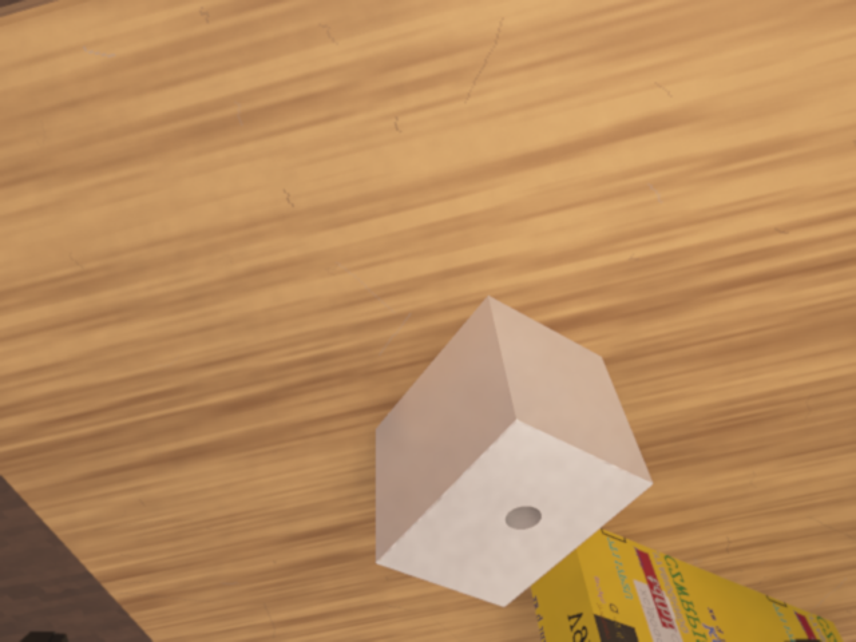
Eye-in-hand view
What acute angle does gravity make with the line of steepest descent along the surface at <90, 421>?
90°
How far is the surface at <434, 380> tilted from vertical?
0°
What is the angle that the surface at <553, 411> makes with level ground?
90°
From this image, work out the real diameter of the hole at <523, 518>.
12 mm
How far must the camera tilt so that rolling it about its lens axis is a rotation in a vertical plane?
54°
